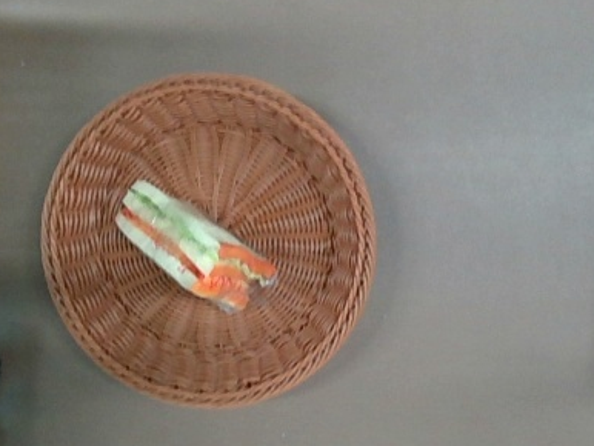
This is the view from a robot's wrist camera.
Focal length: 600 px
Is the strip of image to the left of the sandwich wider than the strip to its right?
(A) yes
(B) no
B
If a label said the sandwich is shorter than the round reddish-brown wicker basket located at x=316, y=319, would the label be inaccurate?
(A) no
(B) yes
A
Would shoving the sandwich leftward bring it closer to the middle of the picture?
(A) no
(B) yes
A
If you resized a life-size image of the sandwich to match the actual dimensions of the round reddish-brown wicker basket located at x=316, y=319, would you be shrinking it?
(A) no
(B) yes
A
